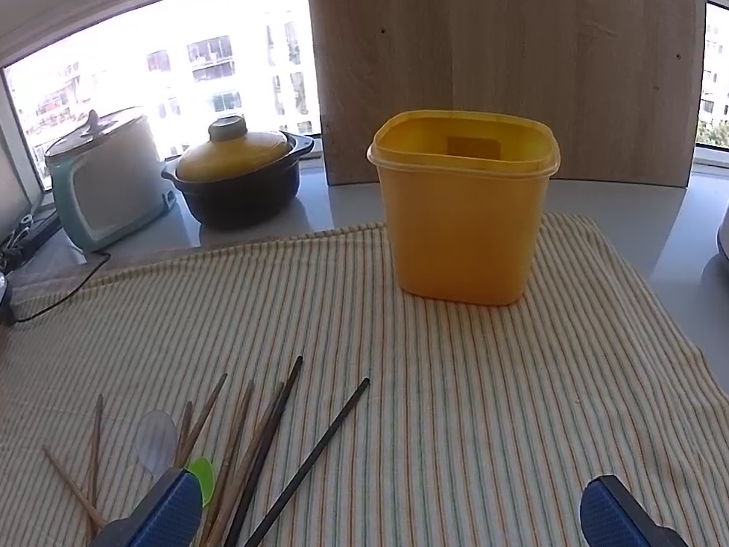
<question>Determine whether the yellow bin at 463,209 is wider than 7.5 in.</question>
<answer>no</answer>
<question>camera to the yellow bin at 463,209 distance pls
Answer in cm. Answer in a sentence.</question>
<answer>The estimated depth of the yellow bin at 463,209 from the camera is 31.2 cm.</answer>
